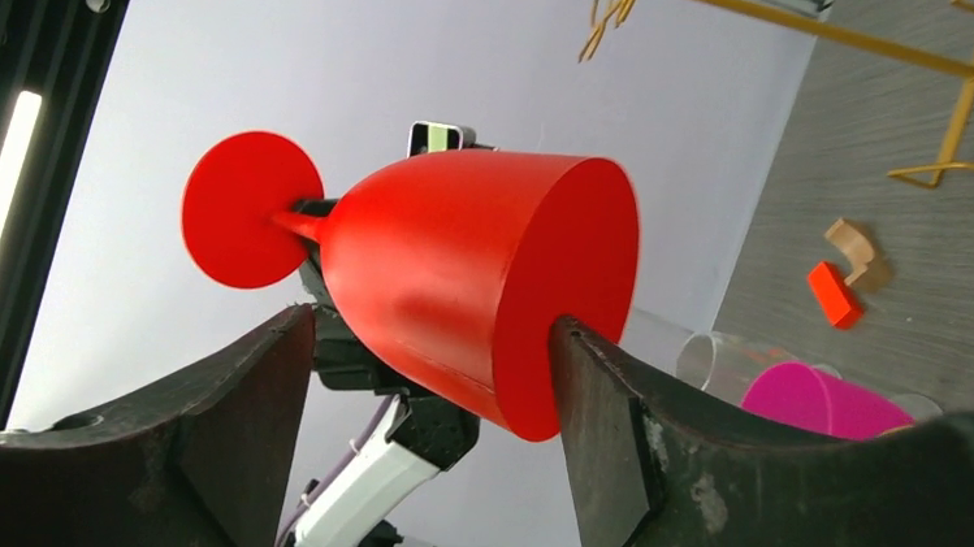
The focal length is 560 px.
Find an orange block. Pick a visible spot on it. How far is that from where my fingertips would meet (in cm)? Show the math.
Where the fingertips would meet: pixel (428, 321), depth ~ 14.9 cm
Orange block: pixel (832, 294), depth ~ 54.1 cm
Forward = object depth - fingertip depth = 54.1 - 14.9 = 39.2 cm
Right of the fingertips ~ 38.4 cm
Down from the fingertips ~ 1.8 cm
Total distance = sqrt(forward**2 + right**2 + down**2) = sqrt(39.2**2 + 38.4**2 + 1.8**2) = 54.9 cm
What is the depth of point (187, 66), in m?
0.803
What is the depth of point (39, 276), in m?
2.181
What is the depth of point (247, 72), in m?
0.805
